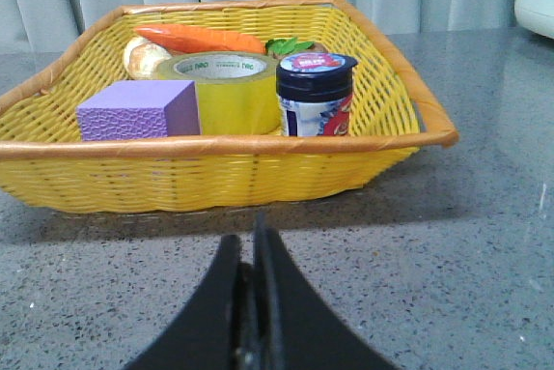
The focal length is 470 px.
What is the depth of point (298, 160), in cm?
26.0
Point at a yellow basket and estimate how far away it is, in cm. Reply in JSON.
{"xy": [53, 158], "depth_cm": 25.2}
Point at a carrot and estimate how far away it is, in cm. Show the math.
Pixel: (181, 38)
Edges: (146, 38), (258, 39)
Span in the image = sqrt((258 - 146)^2 + (39 - 38)^2) = 112 px
Physical span ≈ 12.1 cm
Distance = focal length * physical span / span in the image = 470 * 12.1 / 112 = 50.8 cm
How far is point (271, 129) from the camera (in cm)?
40.2
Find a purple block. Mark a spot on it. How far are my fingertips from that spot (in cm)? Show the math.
Where the fingertips would meet: pixel (254, 268), depth ≈ 11.7 cm
Purple block: pixel (127, 110), depth ≈ 29.0 cm
Forward = object depth - fingertip depth = 29.0 - 11.7 = 17.3 cm
Right of the fingertips ≈ -7.3 cm
Down from the fingertips ≈ -4.9 cm
Straight-line distance = sqrt(forward^2 + right^2 + down^2) = sqrt(17.3^2 + (-7.3)^2 + (-4.9)^2) = 19.4 cm
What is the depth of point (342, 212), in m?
0.30
